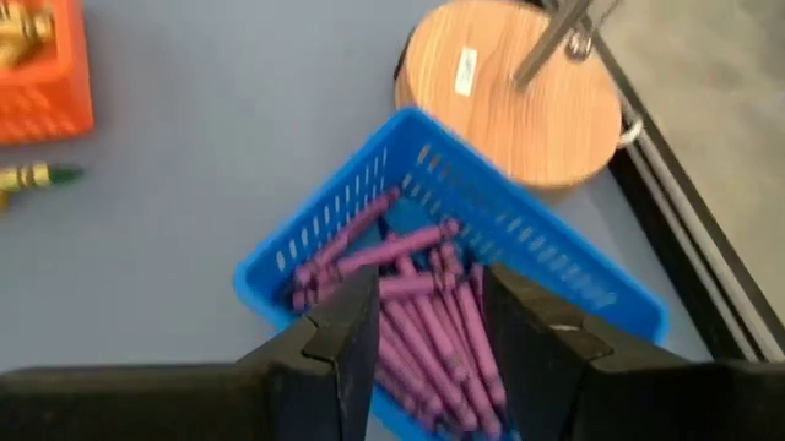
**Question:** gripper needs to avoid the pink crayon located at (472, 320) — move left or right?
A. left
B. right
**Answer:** A. left

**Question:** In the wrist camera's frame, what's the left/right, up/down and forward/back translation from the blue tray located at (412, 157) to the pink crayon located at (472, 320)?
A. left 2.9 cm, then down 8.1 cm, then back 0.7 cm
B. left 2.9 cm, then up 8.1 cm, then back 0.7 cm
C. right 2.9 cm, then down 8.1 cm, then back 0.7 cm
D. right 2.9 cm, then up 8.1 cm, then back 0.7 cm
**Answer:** C. right 2.9 cm, then down 8.1 cm, then back 0.7 cm

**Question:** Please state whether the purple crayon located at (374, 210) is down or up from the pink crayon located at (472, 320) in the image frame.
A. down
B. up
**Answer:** B. up

